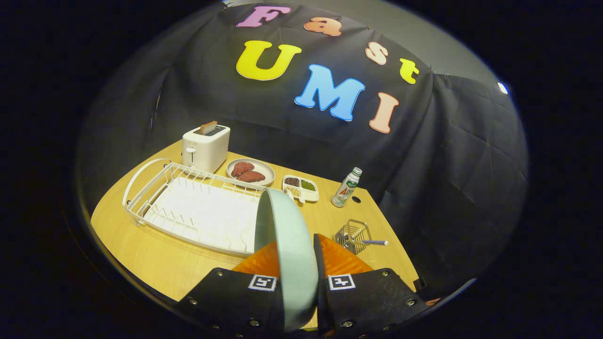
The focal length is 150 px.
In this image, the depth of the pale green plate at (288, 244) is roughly 9 centimetres.
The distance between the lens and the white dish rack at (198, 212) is 34 centimetres.
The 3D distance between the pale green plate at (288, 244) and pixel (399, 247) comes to 58 centimetres.
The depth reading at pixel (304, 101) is 74 centimetres.
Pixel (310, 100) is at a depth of 74 centimetres.
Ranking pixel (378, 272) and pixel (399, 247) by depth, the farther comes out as pixel (399, 247).
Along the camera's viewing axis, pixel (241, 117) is 72 centimetres out.
